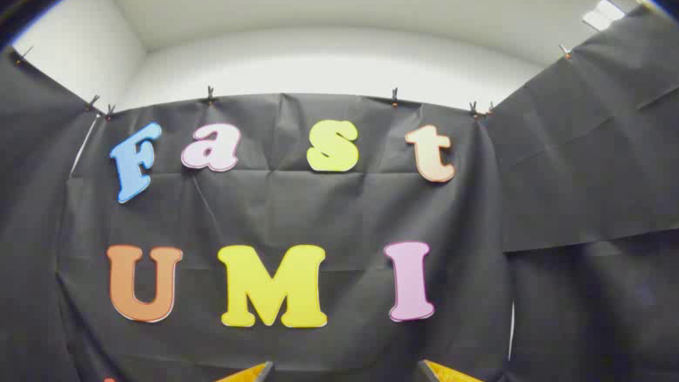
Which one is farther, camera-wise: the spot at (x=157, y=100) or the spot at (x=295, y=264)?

The spot at (x=157, y=100).

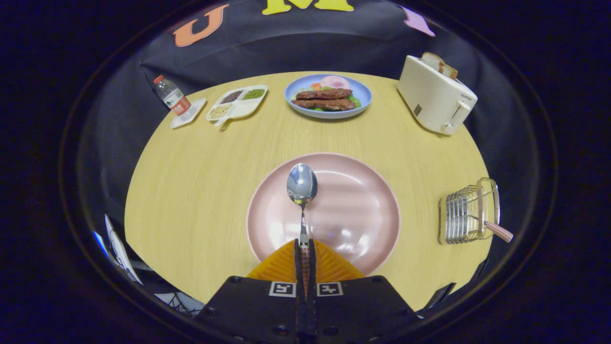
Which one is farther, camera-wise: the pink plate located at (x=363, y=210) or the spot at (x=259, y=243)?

The pink plate located at (x=363, y=210).

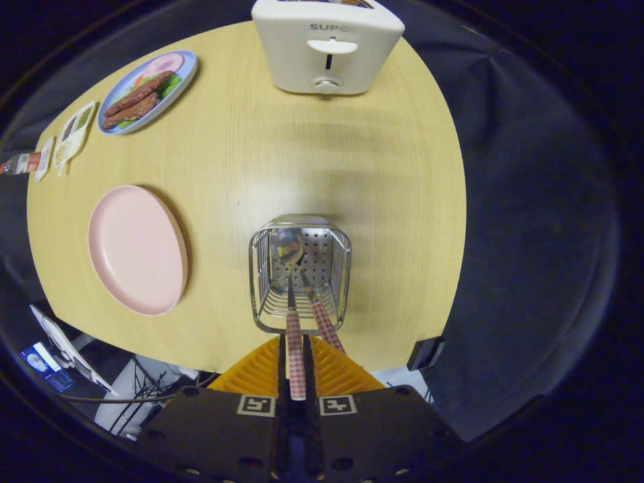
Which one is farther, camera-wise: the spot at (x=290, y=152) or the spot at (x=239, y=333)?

The spot at (x=239, y=333).

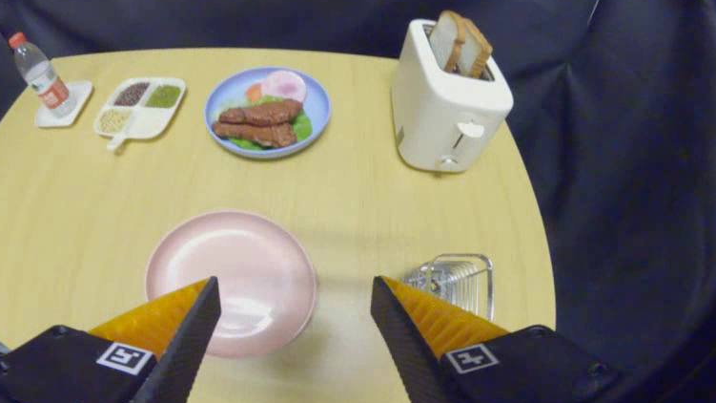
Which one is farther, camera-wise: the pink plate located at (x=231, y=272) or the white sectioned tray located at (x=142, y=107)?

The white sectioned tray.

